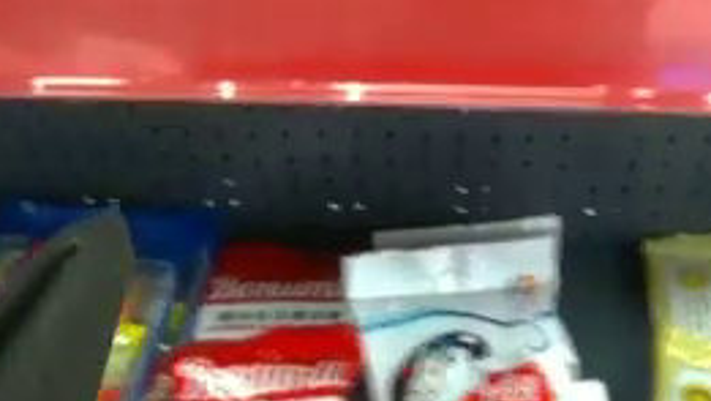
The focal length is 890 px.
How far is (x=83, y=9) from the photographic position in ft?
0.721

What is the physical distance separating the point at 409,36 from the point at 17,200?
1.868 ft

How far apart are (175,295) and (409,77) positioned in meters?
0.462

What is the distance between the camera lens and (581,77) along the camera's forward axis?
0.211 m

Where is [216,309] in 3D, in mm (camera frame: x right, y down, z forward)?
(-99, 79, 641)

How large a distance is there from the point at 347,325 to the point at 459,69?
1.307 feet

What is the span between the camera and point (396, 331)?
573 millimetres

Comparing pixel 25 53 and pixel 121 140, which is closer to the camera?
pixel 25 53

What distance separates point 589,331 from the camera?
2.045ft

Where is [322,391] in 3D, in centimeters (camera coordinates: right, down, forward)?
(-2.0, 11.8, 54.8)

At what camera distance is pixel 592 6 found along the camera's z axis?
20.5cm

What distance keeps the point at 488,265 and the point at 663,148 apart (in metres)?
0.151

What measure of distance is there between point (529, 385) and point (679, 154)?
0.206 metres

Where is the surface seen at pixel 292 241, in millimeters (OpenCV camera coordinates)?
(-49, 34, 703)

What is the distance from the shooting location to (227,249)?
27.53 inches

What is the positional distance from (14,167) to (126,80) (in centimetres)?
50.8

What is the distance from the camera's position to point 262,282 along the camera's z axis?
660mm

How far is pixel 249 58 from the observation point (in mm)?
219

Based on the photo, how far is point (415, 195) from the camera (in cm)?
67.2

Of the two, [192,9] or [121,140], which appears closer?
[192,9]
